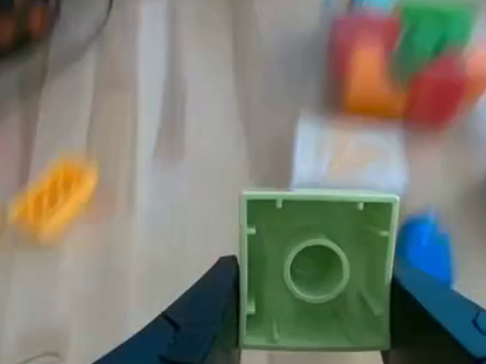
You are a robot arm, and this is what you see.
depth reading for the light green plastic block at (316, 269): 9.2 cm
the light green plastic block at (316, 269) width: 3.1 cm
